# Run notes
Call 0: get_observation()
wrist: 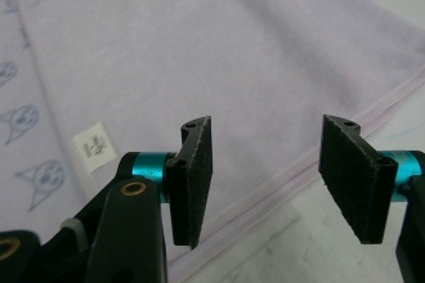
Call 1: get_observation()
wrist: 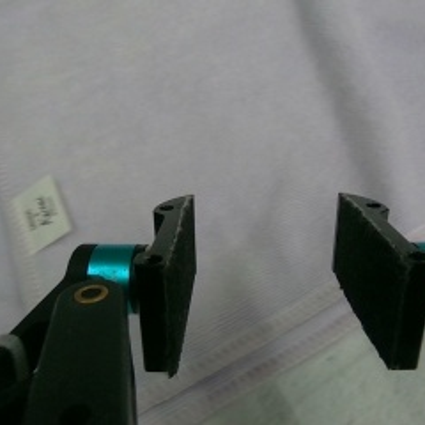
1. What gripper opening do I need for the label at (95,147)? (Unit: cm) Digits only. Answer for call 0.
2.1
